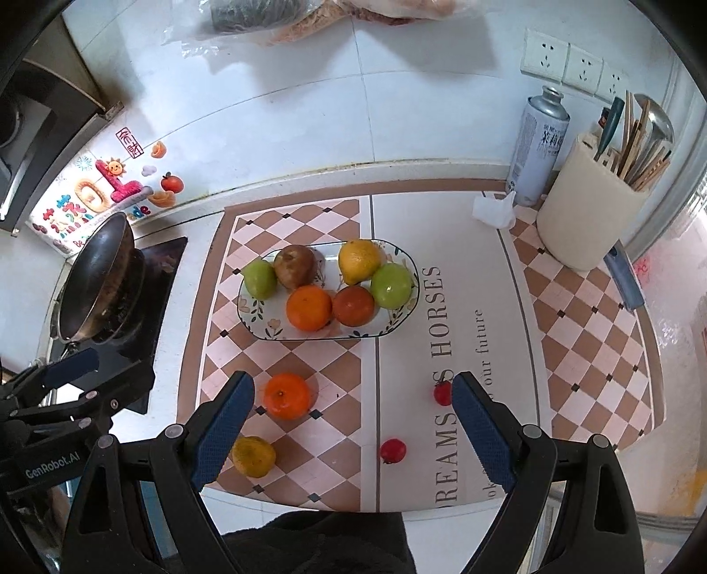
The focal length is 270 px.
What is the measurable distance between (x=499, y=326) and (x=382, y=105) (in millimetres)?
399

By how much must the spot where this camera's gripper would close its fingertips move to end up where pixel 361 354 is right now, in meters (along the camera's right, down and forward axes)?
(0.013, 0.040, 0.247)

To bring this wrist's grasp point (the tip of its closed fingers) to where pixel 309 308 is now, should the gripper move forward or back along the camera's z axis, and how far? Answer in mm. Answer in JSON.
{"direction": "forward", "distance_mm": 227}

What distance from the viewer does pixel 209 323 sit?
0.439 m

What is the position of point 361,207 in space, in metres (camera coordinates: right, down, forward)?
(0.019, -0.176, 0.497)

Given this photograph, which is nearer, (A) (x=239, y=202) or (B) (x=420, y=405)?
(B) (x=420, y=405)

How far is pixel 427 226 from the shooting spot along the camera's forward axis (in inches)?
17.88

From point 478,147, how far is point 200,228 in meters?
0.629

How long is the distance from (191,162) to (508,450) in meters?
0.635

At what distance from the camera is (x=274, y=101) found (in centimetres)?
35.4

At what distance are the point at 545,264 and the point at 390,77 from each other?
0.404 meters

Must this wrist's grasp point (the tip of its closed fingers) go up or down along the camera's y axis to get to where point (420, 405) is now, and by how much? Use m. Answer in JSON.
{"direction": "down", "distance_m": 0.103}

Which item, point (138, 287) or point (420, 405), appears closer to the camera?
point (420, 405)

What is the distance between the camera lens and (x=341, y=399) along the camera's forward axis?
353 mm

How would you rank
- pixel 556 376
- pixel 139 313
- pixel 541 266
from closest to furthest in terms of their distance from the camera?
pixel 556 376 → pixel 541 266 → pixel 139 313

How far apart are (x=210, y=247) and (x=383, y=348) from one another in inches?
16.42

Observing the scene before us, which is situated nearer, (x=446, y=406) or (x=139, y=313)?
(x=446, y=406)

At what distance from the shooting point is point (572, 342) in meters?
0.322

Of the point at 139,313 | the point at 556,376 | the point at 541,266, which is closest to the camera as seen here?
the point at 556,376

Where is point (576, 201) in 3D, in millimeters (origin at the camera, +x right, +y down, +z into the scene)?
(340, -149, 287)

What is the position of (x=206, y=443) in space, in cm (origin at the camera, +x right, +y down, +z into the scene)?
(-4.7, 4.6, 7.0)

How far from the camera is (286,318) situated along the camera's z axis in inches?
16.11

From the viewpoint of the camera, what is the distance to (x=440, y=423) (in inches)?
12.49

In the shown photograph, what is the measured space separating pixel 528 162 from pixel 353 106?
12.54 inches

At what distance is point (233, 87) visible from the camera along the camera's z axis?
0.315 m

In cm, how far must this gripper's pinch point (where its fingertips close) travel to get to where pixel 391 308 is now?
24.0

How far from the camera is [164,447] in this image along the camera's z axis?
0.200ft
